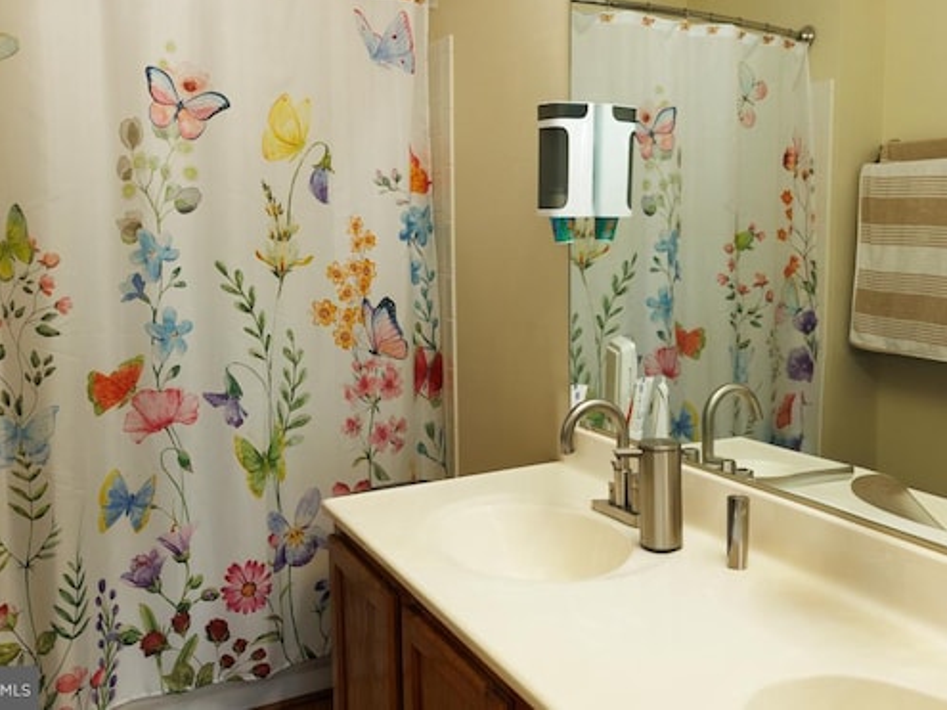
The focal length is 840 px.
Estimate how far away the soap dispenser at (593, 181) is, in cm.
163.1
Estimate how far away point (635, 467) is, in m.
1.348
